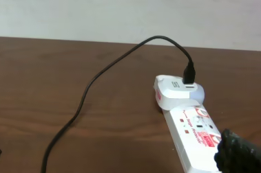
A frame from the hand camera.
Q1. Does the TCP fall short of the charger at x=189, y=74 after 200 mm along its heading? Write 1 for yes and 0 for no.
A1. 1

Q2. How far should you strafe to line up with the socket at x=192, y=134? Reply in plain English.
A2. The arm's lateral step to align the jaws with the socket at x=192, y=134 is 0.120 m to the right.

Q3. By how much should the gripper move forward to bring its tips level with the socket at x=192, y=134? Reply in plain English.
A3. Ignoring sideways offset, the socket at x=192, y=134 is ahead of the fingertips along the approach axis by 0.164 m.

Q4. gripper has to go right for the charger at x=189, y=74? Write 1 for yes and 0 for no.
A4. 1

